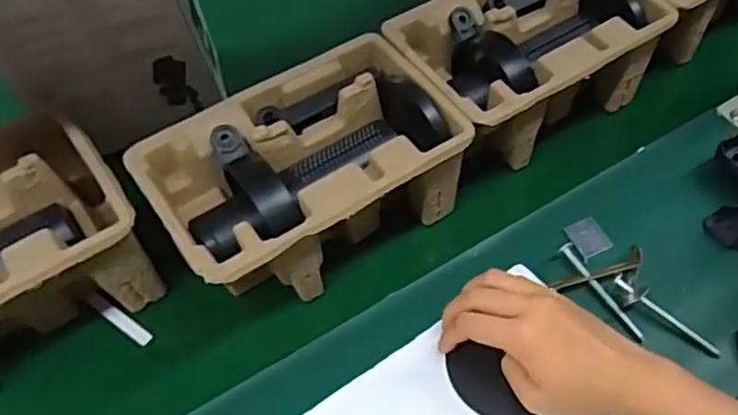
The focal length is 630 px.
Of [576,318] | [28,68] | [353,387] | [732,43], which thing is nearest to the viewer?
[576,318]

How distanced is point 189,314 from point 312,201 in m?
0.162

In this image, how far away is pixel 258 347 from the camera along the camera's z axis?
532 mm

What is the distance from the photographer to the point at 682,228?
513mm

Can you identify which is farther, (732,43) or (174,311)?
(732,43)

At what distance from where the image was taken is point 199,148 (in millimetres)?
508

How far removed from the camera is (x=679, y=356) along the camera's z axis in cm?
46.1

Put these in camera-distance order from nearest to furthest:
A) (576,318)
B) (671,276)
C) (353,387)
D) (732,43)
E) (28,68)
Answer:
1. (576,318)
2. (353,387)
3. (671,276)
4. (28,68)
5. (732,43)

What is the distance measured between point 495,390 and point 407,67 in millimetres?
274

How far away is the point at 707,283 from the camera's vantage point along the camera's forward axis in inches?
19.22

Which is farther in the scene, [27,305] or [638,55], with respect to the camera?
[638,55]

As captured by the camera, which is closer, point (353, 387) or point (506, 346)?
point (506, 346)

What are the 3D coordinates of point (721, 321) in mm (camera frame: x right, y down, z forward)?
(287, 92, 470)

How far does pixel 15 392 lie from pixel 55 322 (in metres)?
0.060

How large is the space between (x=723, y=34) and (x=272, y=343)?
2.000 ft

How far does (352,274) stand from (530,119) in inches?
7.95

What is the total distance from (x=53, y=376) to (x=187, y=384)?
0.328ft

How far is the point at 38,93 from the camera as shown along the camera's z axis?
1.842ft

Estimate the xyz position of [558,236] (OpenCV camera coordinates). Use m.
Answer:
(0.166, 0.025, 0.528)

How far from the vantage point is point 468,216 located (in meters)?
0.584

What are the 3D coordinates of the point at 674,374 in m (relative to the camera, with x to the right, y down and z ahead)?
(0.193, 0.105, 0.366)

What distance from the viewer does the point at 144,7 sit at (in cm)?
54.1

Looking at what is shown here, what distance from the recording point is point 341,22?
2.792ft
